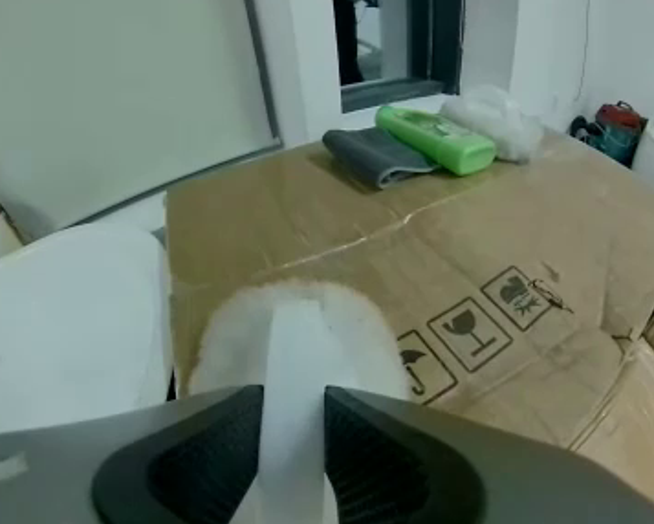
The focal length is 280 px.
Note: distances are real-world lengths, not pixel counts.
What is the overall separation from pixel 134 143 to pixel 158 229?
0.239 metres

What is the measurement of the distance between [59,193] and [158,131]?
0.297 m

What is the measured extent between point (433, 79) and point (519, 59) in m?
0.383

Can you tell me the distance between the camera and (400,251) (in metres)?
0.272

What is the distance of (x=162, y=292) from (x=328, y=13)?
0.576 metres

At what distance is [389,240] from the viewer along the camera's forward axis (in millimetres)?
281

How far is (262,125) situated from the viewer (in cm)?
68.7

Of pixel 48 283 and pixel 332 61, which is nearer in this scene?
pixel 48 283

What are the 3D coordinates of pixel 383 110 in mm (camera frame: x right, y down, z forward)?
(102, -259, 441)

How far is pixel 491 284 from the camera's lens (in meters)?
0.239

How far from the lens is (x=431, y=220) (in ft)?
0.976

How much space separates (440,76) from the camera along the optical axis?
104.6cm

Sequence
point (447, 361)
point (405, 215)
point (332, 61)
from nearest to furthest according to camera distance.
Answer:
point (447, 361) → point (405, 215) → point (332, 61)

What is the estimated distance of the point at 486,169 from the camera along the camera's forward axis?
14.07 inches

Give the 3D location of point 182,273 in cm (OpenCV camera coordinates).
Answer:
(-14.6, 1.2, 25.6)

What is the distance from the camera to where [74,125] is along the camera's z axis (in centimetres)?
42.9

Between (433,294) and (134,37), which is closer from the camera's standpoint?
(433,294)

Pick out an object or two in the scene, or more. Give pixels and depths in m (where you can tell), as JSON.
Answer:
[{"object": "green bottle", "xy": [436, 138], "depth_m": 0.350}, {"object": "pale translucent handle", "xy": [299, 422]}, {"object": "dark cloth", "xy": [376, 156], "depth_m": 0.340}]
